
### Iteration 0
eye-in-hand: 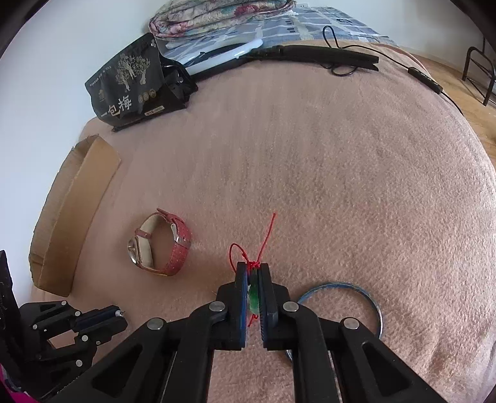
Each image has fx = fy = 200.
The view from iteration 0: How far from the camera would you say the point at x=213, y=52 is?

43.2 cm

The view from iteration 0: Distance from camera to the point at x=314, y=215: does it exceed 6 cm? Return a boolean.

true


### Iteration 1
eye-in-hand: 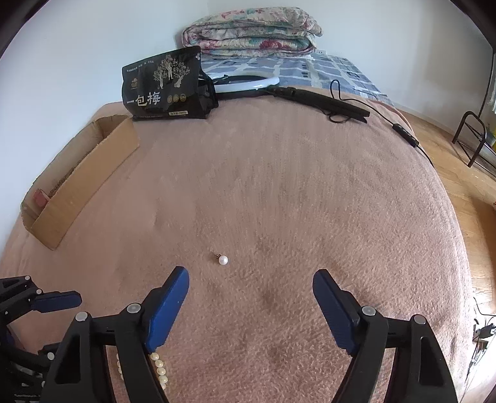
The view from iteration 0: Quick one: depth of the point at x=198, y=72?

30.7 cm

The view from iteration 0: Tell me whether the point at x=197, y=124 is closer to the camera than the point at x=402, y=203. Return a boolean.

false

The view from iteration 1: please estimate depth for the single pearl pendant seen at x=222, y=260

17.2 cm

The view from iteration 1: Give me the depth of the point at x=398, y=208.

19.5 cm

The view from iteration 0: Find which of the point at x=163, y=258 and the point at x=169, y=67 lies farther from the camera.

the point at x=169, y=67

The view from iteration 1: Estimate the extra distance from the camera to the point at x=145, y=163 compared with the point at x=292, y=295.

13.2 cm

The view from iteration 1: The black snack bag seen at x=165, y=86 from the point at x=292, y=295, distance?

42.6 cm

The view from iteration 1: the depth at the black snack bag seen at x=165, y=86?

33.6 cm

